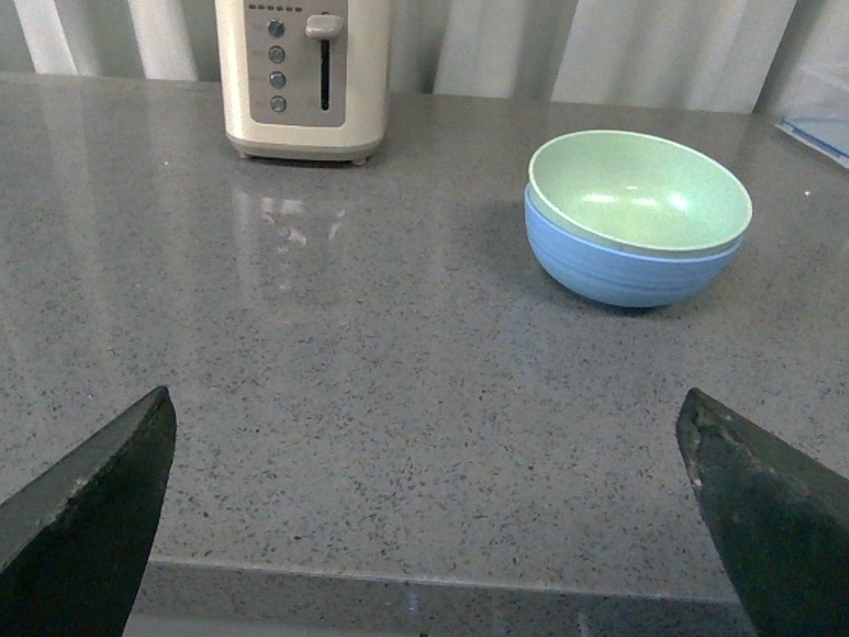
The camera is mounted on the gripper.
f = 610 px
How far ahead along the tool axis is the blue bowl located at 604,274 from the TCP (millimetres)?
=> 231mm.
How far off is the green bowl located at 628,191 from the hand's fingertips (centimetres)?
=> 39.8cm.
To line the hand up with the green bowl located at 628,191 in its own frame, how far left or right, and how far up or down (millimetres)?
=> Right: 186mm / down: 94mm.
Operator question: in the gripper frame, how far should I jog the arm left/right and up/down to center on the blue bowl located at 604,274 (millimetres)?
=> Right: 132mm / down: 103mm.
